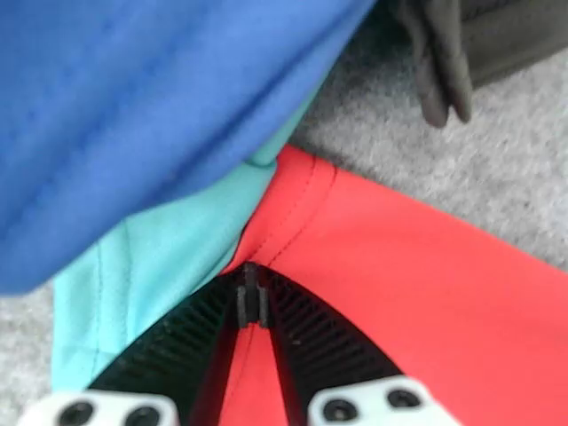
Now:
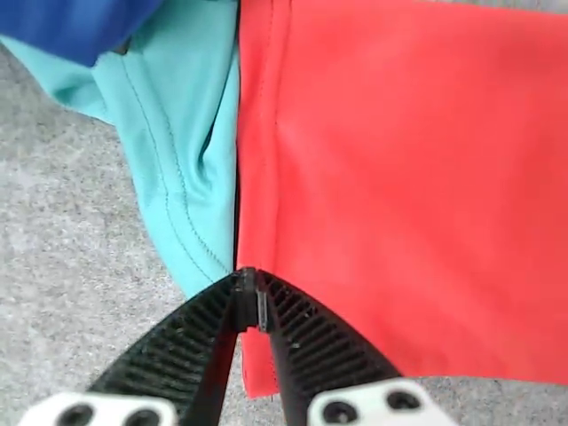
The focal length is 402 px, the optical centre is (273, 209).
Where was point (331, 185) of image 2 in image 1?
hidden
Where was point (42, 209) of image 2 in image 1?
out of view
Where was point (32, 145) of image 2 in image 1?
out of view
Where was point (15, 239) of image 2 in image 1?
out of view
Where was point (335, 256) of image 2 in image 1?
out of view
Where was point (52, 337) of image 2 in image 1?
out of view
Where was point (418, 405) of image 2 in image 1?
on the gripper
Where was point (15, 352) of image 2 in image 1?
out of view
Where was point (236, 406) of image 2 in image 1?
out of view
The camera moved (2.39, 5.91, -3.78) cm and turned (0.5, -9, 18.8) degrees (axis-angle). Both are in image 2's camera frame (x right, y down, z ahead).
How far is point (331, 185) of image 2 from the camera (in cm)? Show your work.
In image 1: hidden, so can't triangulate
Estimated depth ~ 16.2 cm
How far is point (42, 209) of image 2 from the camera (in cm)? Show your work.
In image 1: out of view, so can't triangulate
Estimated depth ~ 17.9 cm
